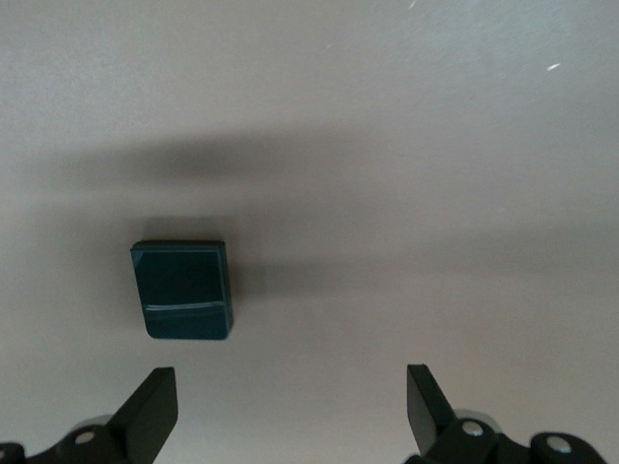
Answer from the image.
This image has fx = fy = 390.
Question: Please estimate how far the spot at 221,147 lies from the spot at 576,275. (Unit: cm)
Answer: It comes to 28.1 centimetres.

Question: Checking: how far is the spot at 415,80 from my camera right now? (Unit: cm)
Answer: 25.6 centimetres from the camera.

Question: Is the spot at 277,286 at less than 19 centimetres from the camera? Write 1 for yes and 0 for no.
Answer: 0

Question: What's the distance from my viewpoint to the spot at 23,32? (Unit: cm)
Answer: 27.2 centimetres, roughly.

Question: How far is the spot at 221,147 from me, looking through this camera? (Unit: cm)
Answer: It's roughly 28.4 centimetres from the lens.

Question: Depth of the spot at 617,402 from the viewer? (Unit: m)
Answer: Looks like 0.322 metres.

